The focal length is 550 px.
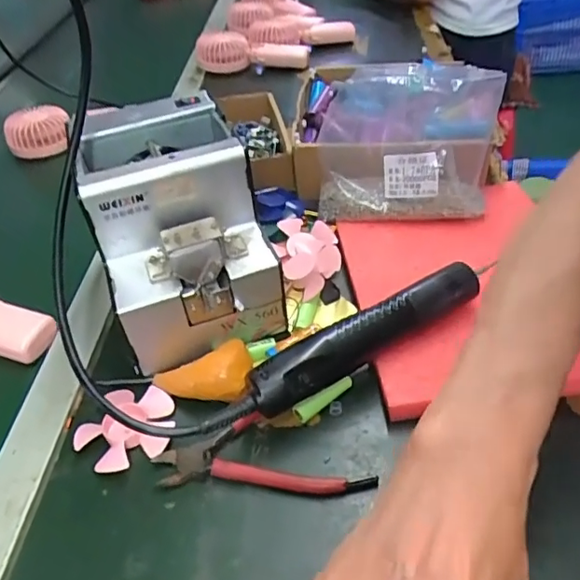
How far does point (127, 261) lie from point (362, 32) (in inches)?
28.46

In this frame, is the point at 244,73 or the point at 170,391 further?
the point at 244,73

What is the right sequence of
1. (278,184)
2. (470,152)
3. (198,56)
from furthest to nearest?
(198,56) → (278,184) → (470,152)

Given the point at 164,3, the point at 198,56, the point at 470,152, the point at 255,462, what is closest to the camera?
the point at 255,462

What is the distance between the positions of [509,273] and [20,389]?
1.408 ft

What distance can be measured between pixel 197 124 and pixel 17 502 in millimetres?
317

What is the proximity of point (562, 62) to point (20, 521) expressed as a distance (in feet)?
7.04

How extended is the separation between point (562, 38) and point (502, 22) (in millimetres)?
1064

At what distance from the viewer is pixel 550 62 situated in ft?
6.29

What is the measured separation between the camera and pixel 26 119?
2.411 ft

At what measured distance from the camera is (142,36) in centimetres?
135.2

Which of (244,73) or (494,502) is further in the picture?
(244,73)

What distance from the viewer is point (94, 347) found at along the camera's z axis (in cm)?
46.5

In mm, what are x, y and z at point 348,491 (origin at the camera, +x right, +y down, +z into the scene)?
(38, 132, 358)

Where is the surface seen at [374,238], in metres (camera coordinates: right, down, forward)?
(0.079, -0.049, 0.514)

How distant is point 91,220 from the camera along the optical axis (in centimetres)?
39.9

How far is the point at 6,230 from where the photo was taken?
182.3 cm

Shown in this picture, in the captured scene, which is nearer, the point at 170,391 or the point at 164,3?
the point at 170,391

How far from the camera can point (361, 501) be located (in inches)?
13.92

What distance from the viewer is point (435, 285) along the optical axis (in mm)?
420

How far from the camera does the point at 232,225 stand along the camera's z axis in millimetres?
447

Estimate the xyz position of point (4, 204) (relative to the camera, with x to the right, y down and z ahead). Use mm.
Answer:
(-911, -272, 1745)

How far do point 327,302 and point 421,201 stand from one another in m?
0.14
